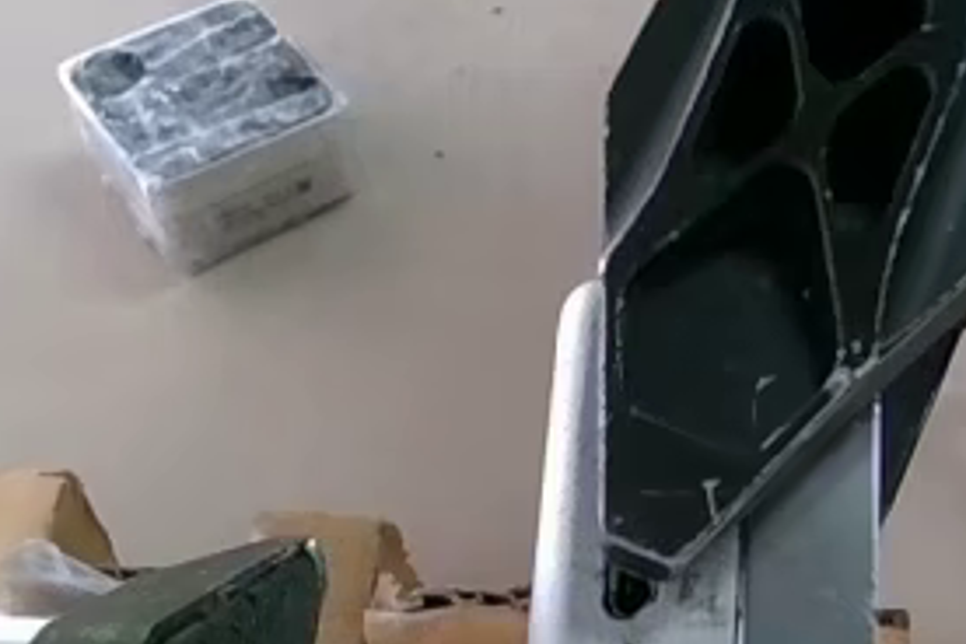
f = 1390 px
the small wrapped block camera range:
24.9 centimetres.
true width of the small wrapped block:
4.3 centimetres.
